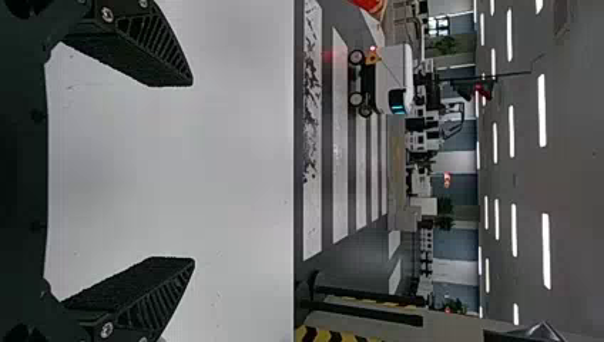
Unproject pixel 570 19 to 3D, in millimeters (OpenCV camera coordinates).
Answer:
(3571, -2040, 4165)

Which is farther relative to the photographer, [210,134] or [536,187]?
[536,187]

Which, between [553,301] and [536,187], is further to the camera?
[536,187]

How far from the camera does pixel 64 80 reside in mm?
229

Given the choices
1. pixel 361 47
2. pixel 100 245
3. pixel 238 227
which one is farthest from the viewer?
pixel 361 47

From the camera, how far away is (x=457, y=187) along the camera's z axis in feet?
38.221

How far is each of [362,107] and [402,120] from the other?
161.81 inches

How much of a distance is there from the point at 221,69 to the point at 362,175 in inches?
157.66

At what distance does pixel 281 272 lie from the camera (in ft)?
1.745

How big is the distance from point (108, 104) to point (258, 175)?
24.3 centimetres

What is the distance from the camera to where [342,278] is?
3.406 meters

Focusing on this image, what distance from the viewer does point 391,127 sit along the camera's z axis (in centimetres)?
661.2

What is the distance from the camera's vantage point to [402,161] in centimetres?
744.2

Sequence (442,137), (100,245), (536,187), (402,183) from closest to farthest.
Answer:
(100,245)
(536,187)
(402,183)
(442,137)

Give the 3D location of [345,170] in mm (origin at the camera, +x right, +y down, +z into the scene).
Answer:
(438, 7, 3521)

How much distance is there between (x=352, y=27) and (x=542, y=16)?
3.839m

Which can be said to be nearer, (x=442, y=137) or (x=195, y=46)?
(x=195, y=46)

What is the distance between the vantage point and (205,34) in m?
0.369

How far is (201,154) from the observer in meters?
0.361

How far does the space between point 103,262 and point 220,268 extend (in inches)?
6.02

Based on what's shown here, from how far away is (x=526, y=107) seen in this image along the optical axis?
6.220 m

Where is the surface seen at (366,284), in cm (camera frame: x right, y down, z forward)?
(87.3, 167.1, 449.7)

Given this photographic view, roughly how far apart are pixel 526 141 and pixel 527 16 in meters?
2.479
